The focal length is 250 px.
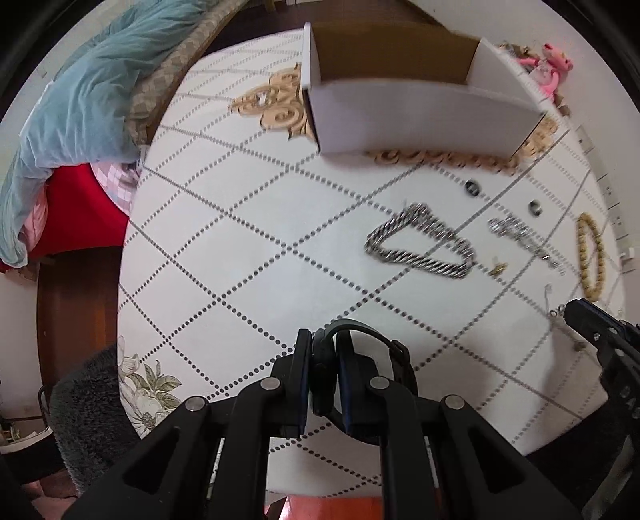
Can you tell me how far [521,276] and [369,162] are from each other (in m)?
0.15

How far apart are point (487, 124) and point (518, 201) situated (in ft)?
0.23

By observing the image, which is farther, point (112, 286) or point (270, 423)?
point (112, 286)

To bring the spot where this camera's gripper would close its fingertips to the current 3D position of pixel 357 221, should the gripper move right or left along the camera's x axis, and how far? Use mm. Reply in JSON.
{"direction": "right", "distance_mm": 25}

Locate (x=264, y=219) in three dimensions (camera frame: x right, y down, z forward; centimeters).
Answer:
(-4.2, -3.8, 17.4)

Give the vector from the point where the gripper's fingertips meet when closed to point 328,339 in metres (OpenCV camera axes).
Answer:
(0.003, -0.004, -0.021)

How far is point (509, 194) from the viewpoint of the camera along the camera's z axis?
15.5 cm

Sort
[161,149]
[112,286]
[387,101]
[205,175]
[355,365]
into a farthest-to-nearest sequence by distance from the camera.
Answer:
[112,286] > [161,149] > [205,175] > [387,101] > [355,365]

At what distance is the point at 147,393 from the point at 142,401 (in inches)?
0.53

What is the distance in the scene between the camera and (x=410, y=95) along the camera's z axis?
0.12 m

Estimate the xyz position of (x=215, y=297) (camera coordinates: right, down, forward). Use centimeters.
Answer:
(-7.8, 1.8, 16.7)

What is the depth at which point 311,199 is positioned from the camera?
0.567 feet

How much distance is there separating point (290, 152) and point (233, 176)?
0.170 feet

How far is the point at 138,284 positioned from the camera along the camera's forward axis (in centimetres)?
17.9

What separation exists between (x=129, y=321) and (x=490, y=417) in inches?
12.26

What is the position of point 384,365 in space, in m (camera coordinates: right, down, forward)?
(0.040, 0.060, 0.145)

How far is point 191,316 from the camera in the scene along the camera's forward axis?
0.545 ft

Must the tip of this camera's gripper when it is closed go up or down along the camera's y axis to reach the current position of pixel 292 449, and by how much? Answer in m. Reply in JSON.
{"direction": "down", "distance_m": 0.089}

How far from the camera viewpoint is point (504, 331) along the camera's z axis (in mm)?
136

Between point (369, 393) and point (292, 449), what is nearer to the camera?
point (369, 393)

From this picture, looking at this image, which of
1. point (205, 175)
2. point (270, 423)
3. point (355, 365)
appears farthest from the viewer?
point (205, 175)

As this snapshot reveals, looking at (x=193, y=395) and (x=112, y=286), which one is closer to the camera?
(x=193, y=395)

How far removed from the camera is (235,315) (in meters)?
0.16

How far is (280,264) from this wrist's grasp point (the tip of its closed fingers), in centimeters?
6.0

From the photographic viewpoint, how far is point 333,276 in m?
0.16

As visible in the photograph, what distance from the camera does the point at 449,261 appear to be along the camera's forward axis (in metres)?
0.15

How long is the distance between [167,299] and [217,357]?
0.218ft
